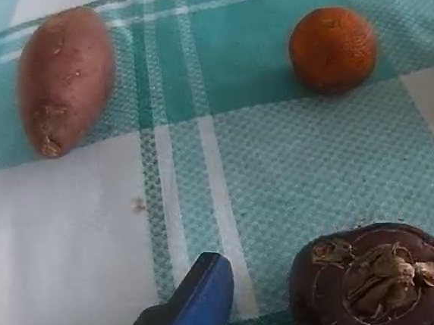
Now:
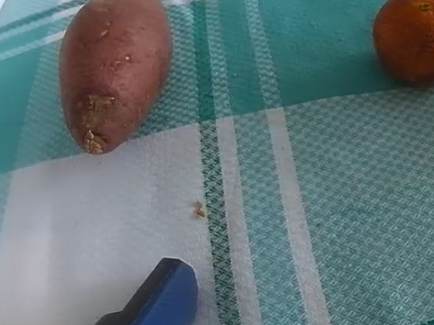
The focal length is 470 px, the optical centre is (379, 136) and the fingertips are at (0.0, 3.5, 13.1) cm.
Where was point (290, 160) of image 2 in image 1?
[218, 160]
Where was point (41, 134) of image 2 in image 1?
out of view
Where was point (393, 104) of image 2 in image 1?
[307, 110]
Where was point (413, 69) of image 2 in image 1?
[321, 78]
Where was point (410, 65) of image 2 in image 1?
[319, 75]
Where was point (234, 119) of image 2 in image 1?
[169, 126]
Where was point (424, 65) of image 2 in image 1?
[331, 74]
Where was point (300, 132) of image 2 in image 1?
[227, 136]
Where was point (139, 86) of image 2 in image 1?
[88, 98]
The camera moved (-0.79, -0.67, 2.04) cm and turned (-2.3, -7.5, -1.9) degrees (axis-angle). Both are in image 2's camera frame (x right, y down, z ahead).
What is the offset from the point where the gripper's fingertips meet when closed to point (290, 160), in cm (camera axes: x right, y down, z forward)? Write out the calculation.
Match in image 1: (218, 160)
Lens distortion: small
With the camera's turn undone = (218, 160) rotated by (2.3, 7.5, 1.9) degrees = (284, 136)
Disparity in y = 136 - 160 = -24 px
Pixels from centre = 136 - 136 = 0 px
Depth = (focal length * move down - pixels from centre * move ahead) / disparity = (470 * (-0.67) - 0 * 2.04) / (-24) = (-314.9 - 0) / (-24) = -314.9 / (-24) = 13.1 cm
Right of the camera = (x - centre x) * depth / focal length = (290 - 379) * 13.1 / 470 = -2.5 cm
Down from the camera = (y - centre y) * depth / focal length = (160 - 136) * 13.1 / 470 = 0.7 cm
Offset = (right, down, depth) - fingertips = (-2.5, 0.7, 13.1) - (0.0, 3.5, 13.1) = (-2.5, -2.8, 0.0) cm
Between the fingers? no
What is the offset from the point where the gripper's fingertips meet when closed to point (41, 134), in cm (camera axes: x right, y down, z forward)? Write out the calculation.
Match in image 1: out of view, so can't triangulate
Estimated depth ~ 14.0 cm
Right of the camera ~ -12.4 cm
Down from the camera ~ -0.1 cm
Offset = (right, down, depth) - fingertips = (-12.4, -0.1, 14.0) - (0.0, 3.5, 13.1) = (-12.4, -3.6, 0.9) cm
Between the fingers? no
